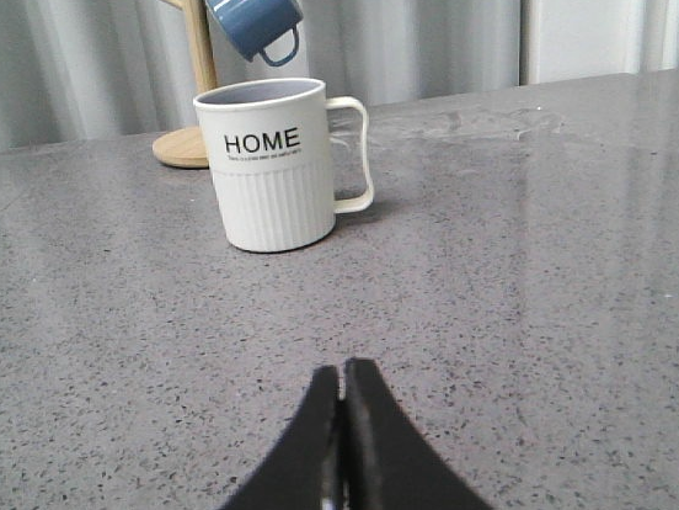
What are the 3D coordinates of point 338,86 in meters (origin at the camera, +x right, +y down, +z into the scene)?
(-0.001, -0.215, 0.769)

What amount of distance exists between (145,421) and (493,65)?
26.58 inches

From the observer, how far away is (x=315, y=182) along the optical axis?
37.3 centimetres

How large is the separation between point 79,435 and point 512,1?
0.703m

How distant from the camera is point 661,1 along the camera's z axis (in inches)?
28.93

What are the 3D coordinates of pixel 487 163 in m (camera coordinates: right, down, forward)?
(0.125, -0.077, 0.504)

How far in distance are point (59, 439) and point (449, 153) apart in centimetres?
40.7

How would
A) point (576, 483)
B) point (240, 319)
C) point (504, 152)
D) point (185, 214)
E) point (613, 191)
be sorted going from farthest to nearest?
point (504, 152) > point (185, 214) > point (613, 191) > point (240, 319) > point (576, 483)

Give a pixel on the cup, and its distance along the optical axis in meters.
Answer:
(279, 166), 0.355 meters

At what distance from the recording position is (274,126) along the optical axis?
0.343m

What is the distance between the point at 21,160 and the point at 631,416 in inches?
26.99

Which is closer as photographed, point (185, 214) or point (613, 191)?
point (613, 191)

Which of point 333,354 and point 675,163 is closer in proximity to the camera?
point 333,354

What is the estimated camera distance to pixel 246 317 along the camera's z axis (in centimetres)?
30.7

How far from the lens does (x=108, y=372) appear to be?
0.272 m

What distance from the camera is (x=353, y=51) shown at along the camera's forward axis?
2.466 feet

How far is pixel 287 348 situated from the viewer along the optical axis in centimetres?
27.5

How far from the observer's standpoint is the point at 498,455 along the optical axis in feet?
0.669
